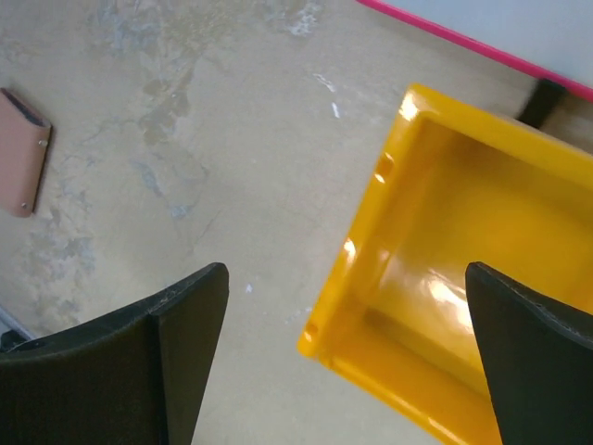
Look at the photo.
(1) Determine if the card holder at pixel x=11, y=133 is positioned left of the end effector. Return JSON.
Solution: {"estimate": true}
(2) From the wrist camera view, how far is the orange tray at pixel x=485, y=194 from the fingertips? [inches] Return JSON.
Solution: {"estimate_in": 4.6}
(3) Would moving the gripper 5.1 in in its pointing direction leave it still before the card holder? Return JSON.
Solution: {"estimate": true}
